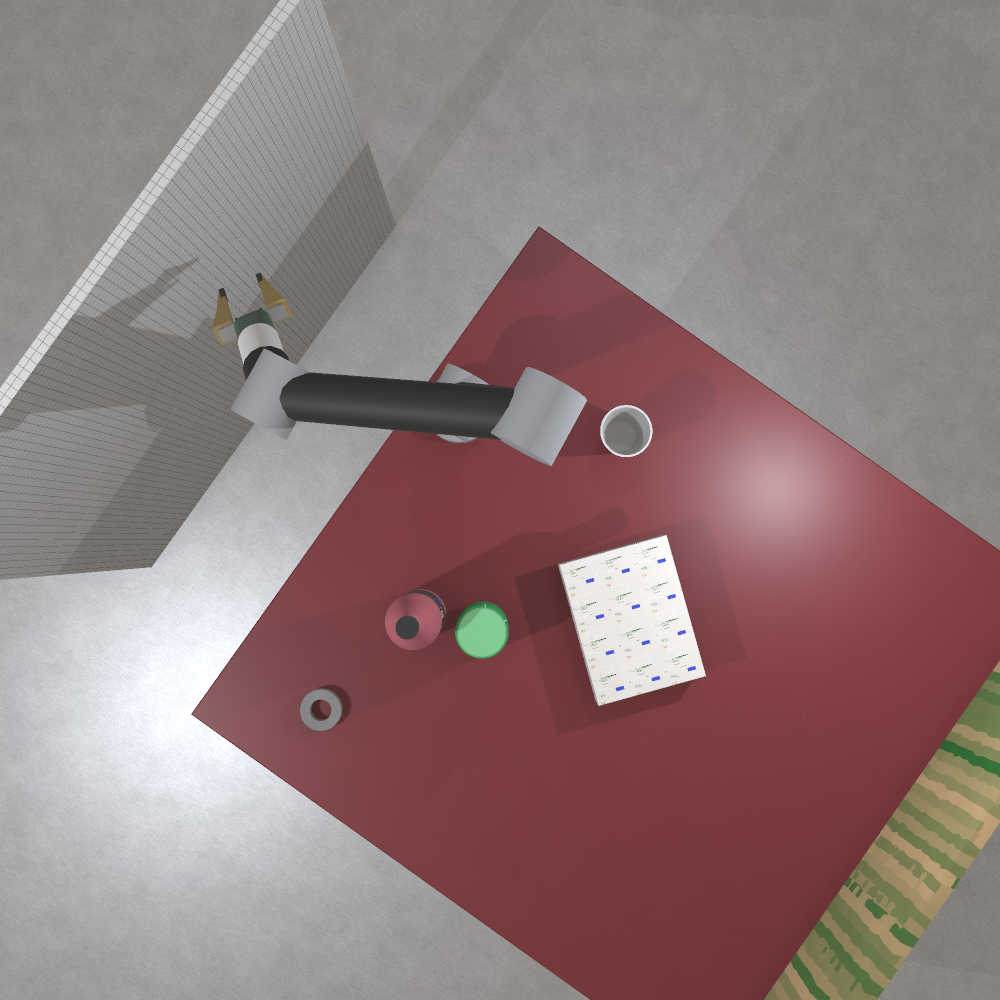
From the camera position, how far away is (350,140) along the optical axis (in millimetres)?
2220

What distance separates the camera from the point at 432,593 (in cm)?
196.3

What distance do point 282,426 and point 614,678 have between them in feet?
2.108

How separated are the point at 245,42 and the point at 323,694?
5.428 feet

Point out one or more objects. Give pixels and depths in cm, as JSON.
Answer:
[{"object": "box", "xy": [631, 620], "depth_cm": 193.6}]

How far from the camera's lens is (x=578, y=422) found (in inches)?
79.07

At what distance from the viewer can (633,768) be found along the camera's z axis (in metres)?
1.993

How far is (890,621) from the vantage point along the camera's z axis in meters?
2.000

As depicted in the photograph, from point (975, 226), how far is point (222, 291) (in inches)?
71.80

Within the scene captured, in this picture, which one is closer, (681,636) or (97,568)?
(681,636)

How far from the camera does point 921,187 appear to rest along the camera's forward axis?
2.946 meters

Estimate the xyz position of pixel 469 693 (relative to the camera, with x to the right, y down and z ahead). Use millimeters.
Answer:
(-46, 289, 1997)

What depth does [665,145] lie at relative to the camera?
2.949 metres

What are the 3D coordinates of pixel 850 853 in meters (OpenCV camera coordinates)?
(0.522, 0.527, 1.990)

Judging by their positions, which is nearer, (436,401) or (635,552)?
(436,401)

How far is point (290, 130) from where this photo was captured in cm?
192.1

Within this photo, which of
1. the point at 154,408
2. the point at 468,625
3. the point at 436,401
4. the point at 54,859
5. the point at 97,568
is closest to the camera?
the point at 436,401

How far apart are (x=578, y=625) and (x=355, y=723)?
0.368m
